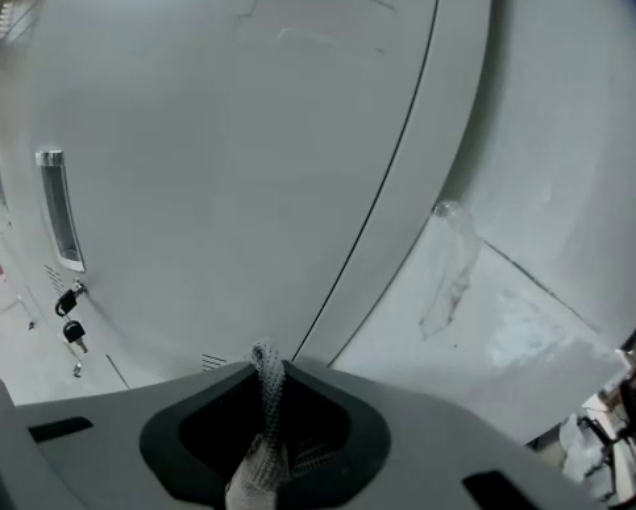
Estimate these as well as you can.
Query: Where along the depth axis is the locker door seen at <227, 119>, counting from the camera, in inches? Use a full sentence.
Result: The z-distance from the camera to the locker door seen at <227, 119> is 2.9 inches.
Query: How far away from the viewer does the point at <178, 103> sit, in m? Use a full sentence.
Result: The range from the camera to the point at <178, 103> is 0.066 metres.
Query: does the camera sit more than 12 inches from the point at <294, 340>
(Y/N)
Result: N
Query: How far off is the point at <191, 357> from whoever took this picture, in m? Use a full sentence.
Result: Looking through the camera, the point at <191, 357> is about 0.155 metres away.
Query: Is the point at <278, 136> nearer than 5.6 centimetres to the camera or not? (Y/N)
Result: N
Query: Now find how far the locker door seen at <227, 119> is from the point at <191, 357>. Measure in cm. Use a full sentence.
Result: The 3D distance between the point at <191, 357> and the locker door seen at <227, 119> comes to 20.1 centimetres.
